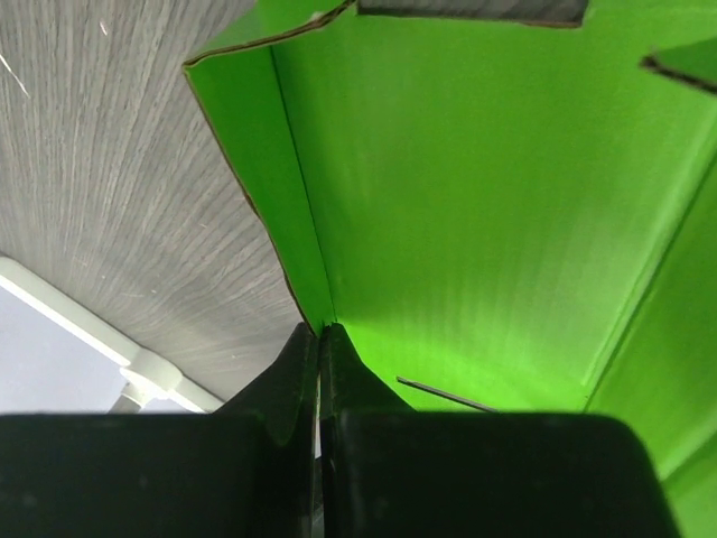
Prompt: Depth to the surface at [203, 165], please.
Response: The image puts the surface at [203, 165] at a depth of 14.3 centimeters.

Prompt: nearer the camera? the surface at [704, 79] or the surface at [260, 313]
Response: Depth-wise, of the surface at [704, 79] and the surface at [260, 313], the nearer is the surface at [704, 79].

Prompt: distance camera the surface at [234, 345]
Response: The depth at the surface at [234, 345] is 29.9 centimeters.

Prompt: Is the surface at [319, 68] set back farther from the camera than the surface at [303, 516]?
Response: Yes.

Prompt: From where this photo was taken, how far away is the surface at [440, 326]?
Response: The depth at the surface at [440, 326] is 14.5 centimeters.

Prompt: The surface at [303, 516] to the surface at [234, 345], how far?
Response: Straight-line distance, the surface at [303, 516] to the surface at [234, 345]: 24.5 centimeters.

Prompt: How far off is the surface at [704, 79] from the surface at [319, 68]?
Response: The straight-line distance between the surface at [319, 68] and the surface at [704, 79] is 6.2 centimeters.

